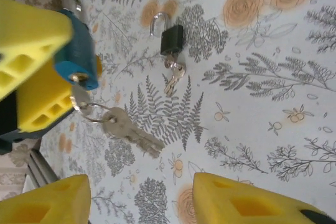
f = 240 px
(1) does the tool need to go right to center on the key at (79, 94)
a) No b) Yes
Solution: a
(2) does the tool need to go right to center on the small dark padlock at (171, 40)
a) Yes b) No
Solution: a
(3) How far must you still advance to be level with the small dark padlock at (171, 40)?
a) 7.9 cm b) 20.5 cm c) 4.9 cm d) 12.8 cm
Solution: b
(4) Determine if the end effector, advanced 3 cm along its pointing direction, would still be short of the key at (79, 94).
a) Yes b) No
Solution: a
